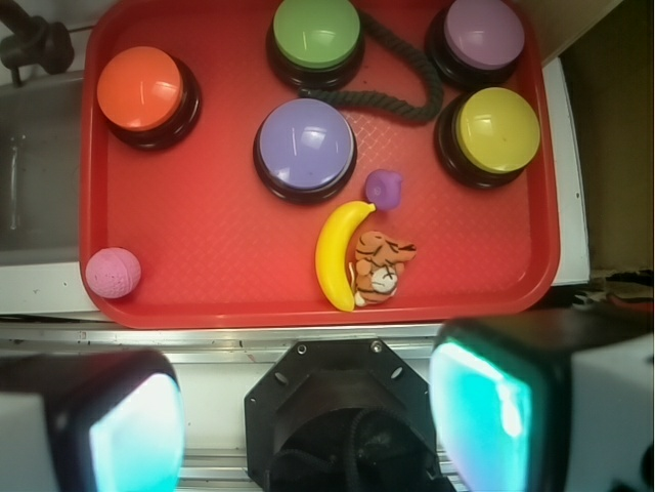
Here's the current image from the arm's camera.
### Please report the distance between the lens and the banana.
Roughly 270 mm

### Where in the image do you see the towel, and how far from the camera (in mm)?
Not visible

